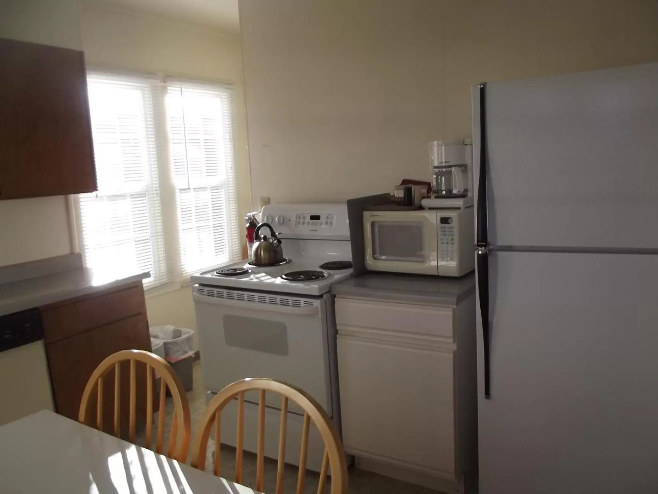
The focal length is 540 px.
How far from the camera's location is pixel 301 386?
7.88 ft

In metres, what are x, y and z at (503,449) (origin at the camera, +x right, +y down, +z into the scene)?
(0.65, 0.75, 1.99)

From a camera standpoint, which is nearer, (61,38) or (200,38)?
(61,38)

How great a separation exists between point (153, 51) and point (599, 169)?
124 inches

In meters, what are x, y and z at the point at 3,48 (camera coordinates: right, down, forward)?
(-1.50, -0.91, 2.46)

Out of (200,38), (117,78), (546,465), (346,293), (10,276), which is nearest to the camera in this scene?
(546,465)

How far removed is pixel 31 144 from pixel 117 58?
1.18 meters

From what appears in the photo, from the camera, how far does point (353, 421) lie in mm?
2375

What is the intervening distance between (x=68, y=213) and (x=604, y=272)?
270 centimetres

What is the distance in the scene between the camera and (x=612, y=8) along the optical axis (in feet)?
7.29

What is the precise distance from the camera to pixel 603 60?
2264 mm

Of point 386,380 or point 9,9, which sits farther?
point 9,9

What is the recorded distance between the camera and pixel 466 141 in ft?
8.11

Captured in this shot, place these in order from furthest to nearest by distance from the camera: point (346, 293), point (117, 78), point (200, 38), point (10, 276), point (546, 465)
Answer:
point (200, 38) → point (117, 78) → point (10, 276) → point (346, 293) → point (546, 465)

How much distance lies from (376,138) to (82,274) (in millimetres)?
1738

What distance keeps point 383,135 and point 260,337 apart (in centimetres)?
124

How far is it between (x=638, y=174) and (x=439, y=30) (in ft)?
4.42

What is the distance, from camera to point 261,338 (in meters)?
2.48

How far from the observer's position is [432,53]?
263cm

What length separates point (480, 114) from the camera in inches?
71.1

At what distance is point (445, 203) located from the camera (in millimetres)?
2236

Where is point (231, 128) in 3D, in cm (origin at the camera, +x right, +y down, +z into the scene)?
(-81, -98, 444)
